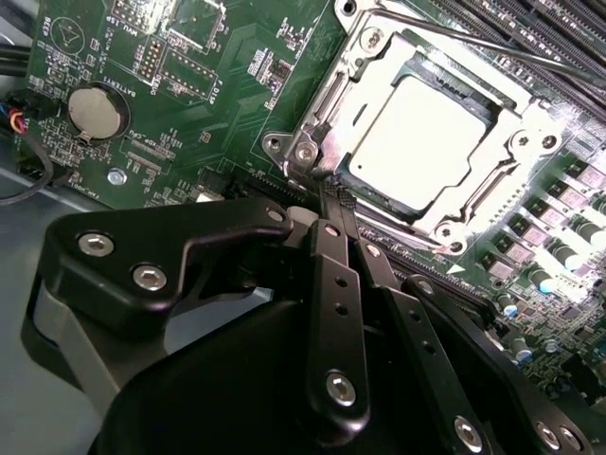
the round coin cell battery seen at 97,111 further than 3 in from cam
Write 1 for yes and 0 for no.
1
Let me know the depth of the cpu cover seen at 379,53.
about 5.1 in
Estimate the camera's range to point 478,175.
about 5.9 in
